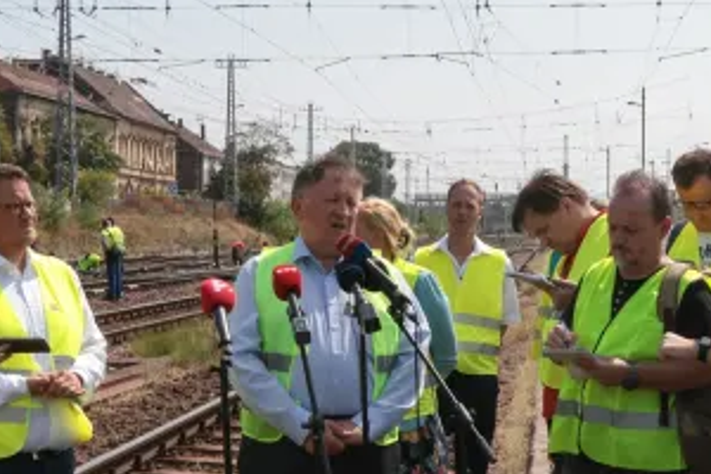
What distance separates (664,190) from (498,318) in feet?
6.99

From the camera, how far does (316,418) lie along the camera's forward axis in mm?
4272

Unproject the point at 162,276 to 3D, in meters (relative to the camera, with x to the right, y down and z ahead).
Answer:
(-4.84, 1.00, 36.25)

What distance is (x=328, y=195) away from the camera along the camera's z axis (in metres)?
4.70

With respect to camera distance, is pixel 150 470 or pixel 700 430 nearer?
pixel 700 430

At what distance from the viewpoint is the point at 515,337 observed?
23791mm

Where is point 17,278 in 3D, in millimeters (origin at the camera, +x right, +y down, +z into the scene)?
(-1149, 144, 4936)

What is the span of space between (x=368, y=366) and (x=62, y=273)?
1.23 m

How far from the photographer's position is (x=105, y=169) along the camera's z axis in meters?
70.7

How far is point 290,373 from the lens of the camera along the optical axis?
15.2 feet

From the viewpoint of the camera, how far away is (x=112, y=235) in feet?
87.1

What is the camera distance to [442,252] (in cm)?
722

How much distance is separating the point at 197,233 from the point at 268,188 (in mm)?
8182

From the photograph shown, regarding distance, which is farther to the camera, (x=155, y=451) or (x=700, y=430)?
(x=155, y=451)

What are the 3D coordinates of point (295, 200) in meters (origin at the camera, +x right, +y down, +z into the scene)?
(-0.20, -0.12, 4.84)

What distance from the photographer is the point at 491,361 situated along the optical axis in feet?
23.1

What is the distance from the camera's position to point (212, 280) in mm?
4241

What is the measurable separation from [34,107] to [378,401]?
76.9 meters

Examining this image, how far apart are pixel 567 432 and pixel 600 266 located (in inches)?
25.2

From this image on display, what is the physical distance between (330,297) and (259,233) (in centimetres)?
6186
